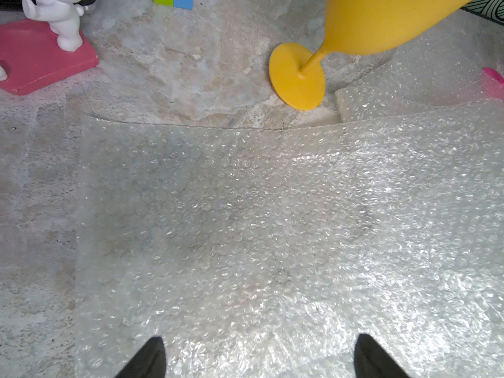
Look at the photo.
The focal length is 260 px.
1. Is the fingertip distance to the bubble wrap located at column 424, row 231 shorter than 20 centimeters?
no
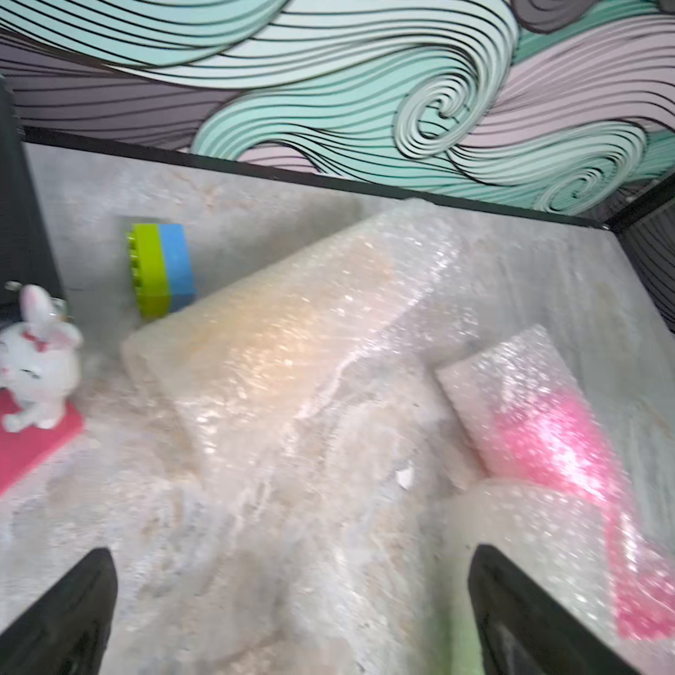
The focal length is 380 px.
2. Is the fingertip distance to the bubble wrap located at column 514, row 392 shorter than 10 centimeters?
no
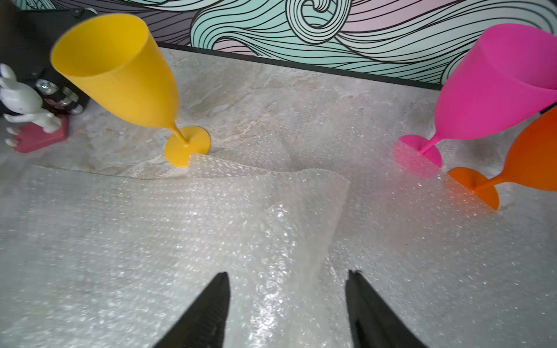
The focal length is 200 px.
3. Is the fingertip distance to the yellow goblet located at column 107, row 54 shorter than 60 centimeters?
yes
